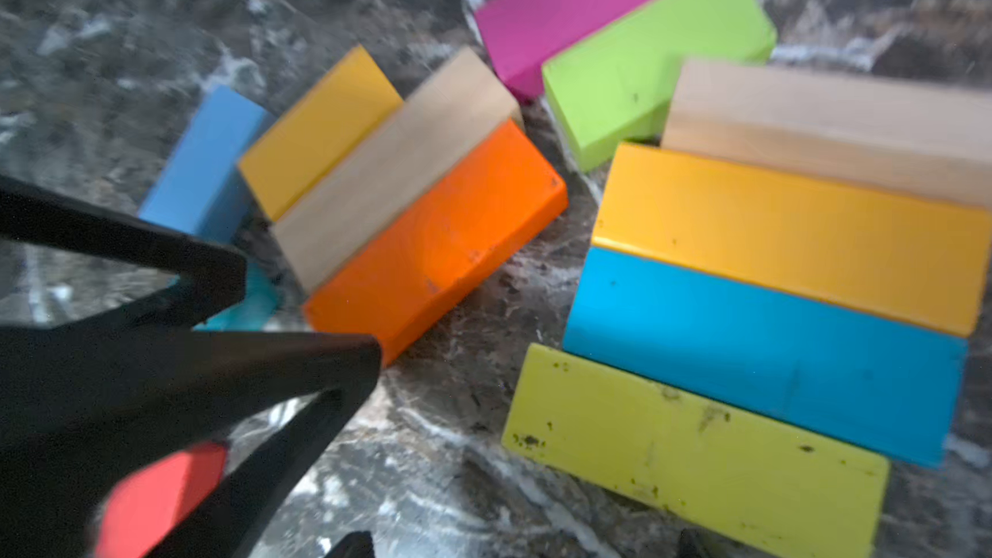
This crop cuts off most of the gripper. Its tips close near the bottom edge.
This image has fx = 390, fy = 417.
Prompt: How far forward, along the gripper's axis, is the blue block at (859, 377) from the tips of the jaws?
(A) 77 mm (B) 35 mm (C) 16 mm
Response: C

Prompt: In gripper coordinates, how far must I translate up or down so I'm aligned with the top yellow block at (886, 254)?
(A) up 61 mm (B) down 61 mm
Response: A

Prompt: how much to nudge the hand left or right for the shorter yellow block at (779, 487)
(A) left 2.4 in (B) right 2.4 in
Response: B

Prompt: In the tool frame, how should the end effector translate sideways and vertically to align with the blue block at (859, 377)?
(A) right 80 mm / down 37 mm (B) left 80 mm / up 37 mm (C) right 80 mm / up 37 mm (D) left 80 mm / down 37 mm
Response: C

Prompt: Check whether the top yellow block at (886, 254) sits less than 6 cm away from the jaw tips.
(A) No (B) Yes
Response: A

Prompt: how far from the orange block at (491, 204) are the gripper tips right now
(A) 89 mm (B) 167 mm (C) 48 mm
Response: A

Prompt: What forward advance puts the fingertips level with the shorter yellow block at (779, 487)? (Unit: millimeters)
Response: 5 mm

